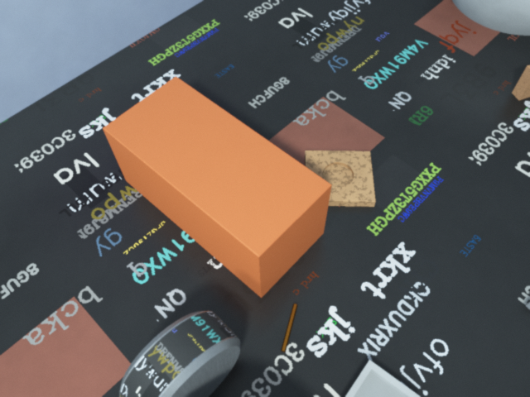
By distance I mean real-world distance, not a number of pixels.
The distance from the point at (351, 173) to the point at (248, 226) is 6.2 inches.
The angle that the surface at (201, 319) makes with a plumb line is 46°.
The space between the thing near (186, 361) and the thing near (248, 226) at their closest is 1.7 inches.
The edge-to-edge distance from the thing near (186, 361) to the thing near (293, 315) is 1.6 inches.
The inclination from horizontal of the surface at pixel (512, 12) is 69°.
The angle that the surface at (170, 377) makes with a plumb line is 77°.
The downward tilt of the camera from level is 57°.
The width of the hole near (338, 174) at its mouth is 1.2 inches.
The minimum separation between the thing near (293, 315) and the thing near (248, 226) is 0.9 inches.
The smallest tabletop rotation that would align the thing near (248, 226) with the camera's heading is 46°.
